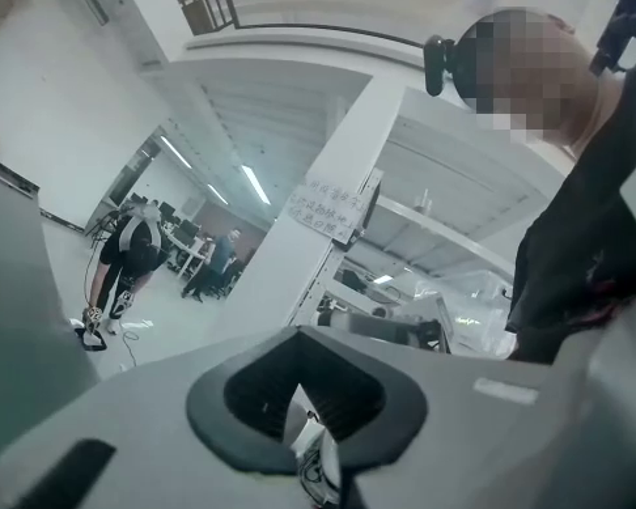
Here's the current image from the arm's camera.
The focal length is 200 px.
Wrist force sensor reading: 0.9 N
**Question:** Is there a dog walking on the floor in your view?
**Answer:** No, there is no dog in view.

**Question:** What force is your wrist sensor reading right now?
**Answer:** 0.9 N

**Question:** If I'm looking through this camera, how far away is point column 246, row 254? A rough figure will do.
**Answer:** Approx. 4.1 m.

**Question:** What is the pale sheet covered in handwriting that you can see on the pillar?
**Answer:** It is a handwritten paper sign.

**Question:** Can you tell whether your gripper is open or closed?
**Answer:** No, I can't tell from this view whether my gripper is open or closed.

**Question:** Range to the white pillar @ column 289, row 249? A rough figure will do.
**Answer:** Approx. 0.7 m.

